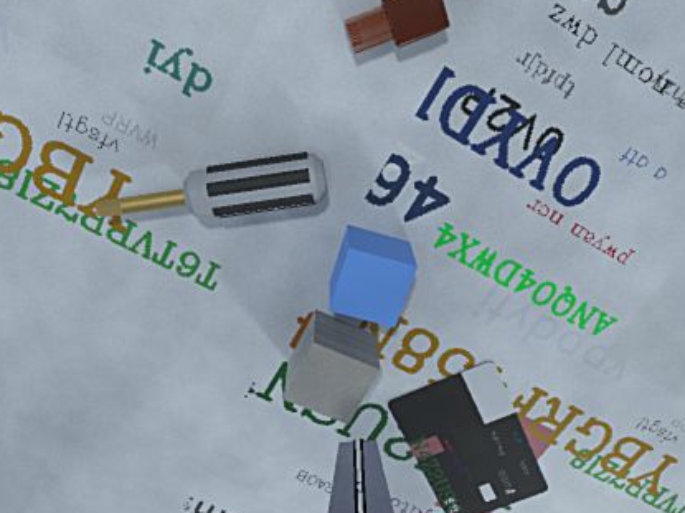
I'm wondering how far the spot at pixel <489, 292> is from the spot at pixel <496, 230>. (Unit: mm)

29

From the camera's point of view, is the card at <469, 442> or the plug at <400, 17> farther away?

card

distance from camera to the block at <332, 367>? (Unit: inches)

10.2

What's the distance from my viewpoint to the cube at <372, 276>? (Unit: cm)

24.7

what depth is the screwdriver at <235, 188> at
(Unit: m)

0.241

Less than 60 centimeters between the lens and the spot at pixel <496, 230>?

Yes.

